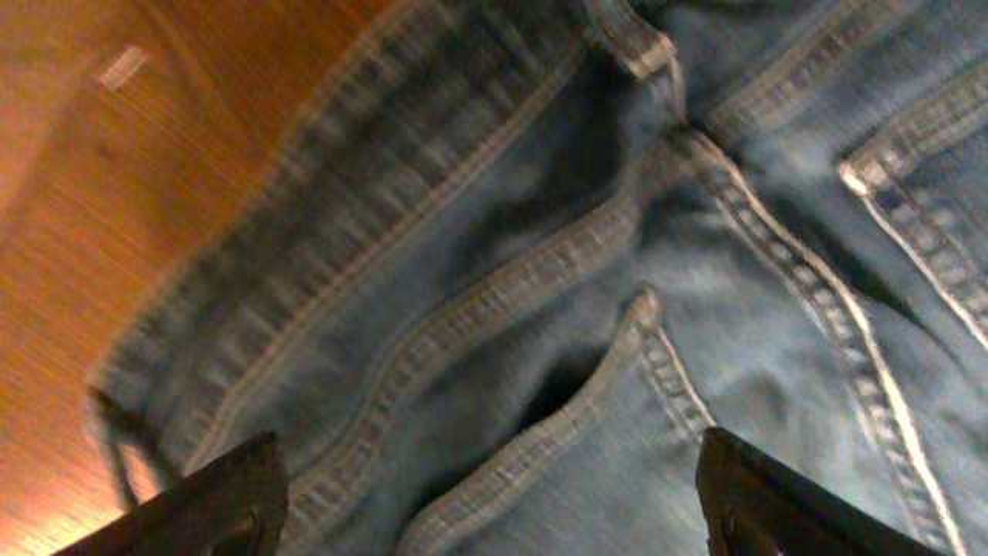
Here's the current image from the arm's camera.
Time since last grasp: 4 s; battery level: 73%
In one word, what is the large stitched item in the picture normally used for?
Wearing
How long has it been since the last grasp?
4 s
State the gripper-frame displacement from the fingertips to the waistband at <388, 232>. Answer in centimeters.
left 2.6, up 2.8 and forward 4.6
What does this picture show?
A blue denim garment with stitched seams lies below the two dark fingers of a gripper.
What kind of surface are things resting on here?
A brown wooden surface
